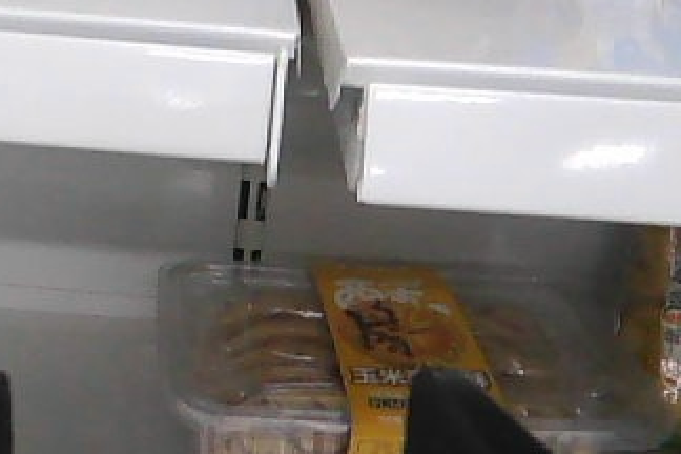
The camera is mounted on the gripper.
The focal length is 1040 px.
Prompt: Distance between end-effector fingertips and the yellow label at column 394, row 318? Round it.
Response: 43 cm

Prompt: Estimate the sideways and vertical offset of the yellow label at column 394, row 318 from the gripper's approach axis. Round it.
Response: right: 10 cm and down: 19 cm

